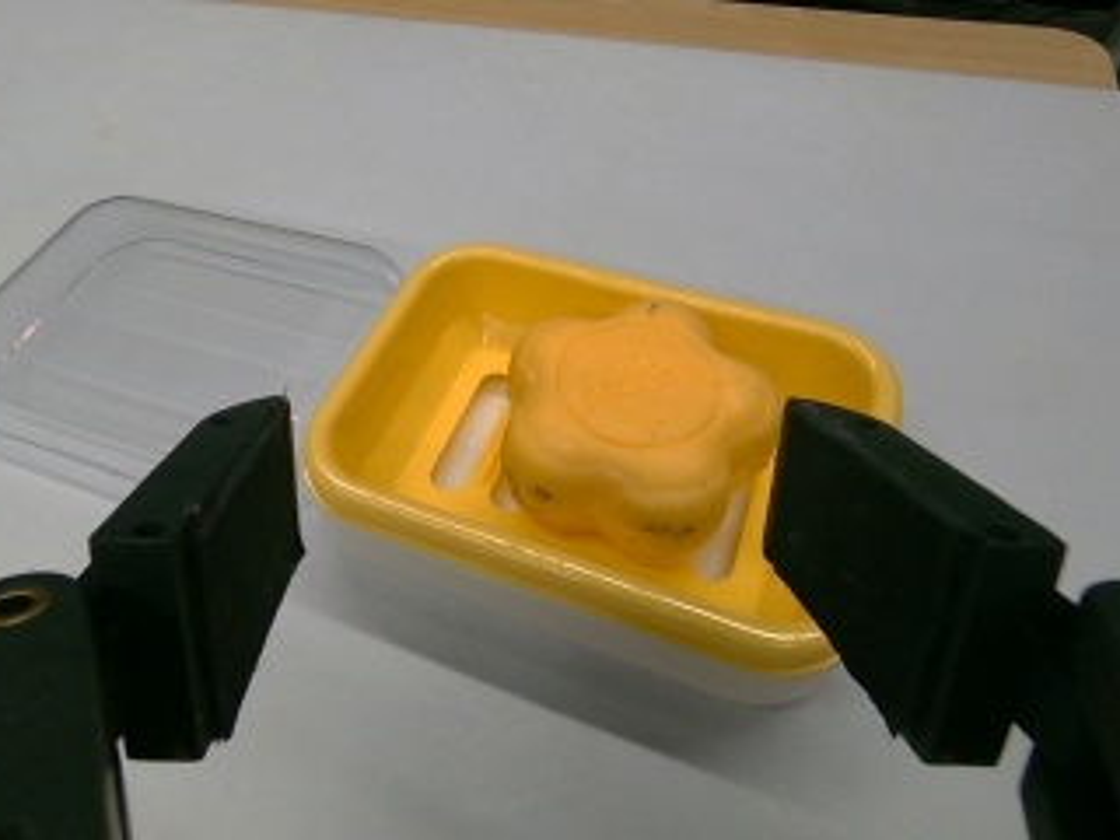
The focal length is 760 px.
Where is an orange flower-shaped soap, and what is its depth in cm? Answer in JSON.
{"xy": [642, 432], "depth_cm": 16.4}
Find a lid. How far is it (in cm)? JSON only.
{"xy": [176, 309], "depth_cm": 26.4}
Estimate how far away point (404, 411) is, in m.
0.210
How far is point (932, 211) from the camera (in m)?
0.268
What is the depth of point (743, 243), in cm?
26.5
